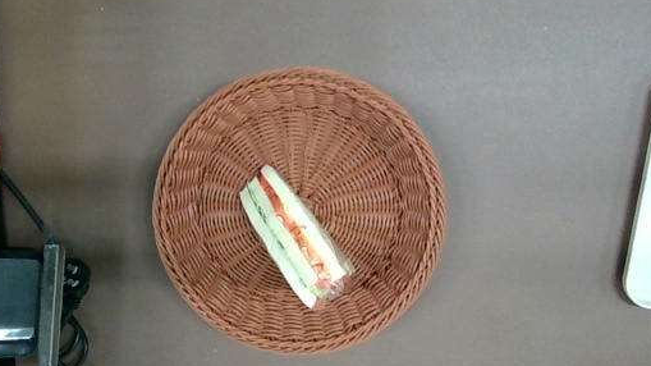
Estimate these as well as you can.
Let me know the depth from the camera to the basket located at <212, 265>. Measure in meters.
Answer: Maybe 0.549 m.
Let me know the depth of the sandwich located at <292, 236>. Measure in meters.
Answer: Maybe 0.465 m.
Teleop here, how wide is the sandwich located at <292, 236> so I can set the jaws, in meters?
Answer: It's about 0.055 m across.
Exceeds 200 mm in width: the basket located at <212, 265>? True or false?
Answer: true
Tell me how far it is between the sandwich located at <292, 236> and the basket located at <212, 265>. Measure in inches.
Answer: Roughly 5.0 in in a straight line.
